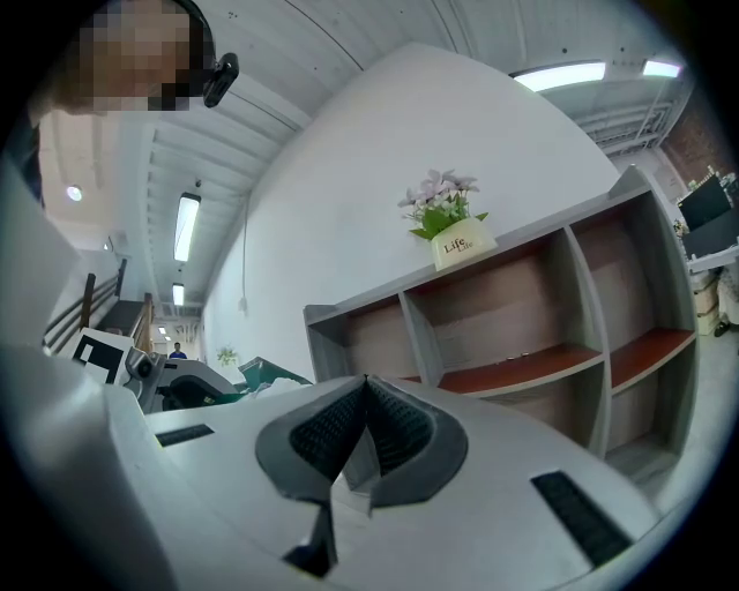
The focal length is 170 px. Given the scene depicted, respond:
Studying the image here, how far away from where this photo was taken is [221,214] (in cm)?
165.7

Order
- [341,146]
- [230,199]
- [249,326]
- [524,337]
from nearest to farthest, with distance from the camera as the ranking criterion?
1. [524,337]
2. [341,146]
3. [249,326]
4. [230,199]

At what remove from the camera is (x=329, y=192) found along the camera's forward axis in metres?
0.694

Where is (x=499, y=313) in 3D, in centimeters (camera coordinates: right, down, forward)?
(28.5, 4.5, 33.4)

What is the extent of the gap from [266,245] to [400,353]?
1.075m

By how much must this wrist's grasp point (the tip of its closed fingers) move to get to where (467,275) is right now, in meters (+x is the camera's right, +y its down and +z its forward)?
(0.211, -0.090, 0.234)

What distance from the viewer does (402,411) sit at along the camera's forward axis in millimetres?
70

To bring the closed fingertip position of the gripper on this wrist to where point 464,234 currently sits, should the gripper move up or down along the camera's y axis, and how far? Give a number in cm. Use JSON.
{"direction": "up", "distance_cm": 15.7}

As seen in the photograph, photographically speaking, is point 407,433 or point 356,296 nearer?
point 407,433

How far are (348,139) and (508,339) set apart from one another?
99.8 cm

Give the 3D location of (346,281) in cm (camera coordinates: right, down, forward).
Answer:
(-8.1, -4.1, 59.2)

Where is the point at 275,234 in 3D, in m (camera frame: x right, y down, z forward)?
(-0.585, -0.357, 0.967)

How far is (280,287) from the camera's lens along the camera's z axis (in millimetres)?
865

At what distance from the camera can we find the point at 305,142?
0.931 metres

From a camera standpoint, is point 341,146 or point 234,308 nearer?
point 341,146

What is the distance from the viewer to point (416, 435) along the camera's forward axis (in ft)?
0.197

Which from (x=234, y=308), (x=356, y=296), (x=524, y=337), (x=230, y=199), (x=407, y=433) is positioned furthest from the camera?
(x=230, y=199)

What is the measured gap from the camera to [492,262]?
28.9 centimetres

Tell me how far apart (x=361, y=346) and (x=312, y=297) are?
30.6 cm

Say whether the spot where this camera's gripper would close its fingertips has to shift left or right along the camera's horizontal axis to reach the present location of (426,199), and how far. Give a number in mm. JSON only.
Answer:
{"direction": "right", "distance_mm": 110}

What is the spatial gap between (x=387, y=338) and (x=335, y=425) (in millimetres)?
430

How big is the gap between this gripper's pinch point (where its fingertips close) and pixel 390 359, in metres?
0.398

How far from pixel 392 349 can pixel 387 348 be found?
0.048ft

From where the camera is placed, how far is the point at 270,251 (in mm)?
982

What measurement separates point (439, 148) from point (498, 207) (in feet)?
0.891

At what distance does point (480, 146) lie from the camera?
355mm
